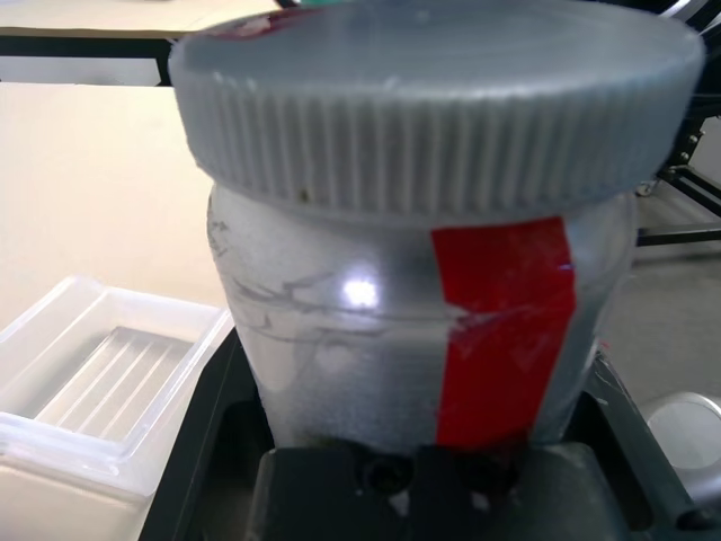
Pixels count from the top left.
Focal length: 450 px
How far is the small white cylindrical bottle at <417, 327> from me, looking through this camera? Close to 55 mm.
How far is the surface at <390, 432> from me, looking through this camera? Close to 65 mm.
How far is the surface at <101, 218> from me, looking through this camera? Close to 377 mm.
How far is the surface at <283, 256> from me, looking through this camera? Close to 57 mm.
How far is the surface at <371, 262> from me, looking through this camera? Close to 54 mm.
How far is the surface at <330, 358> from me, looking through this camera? Close to 61 mm.
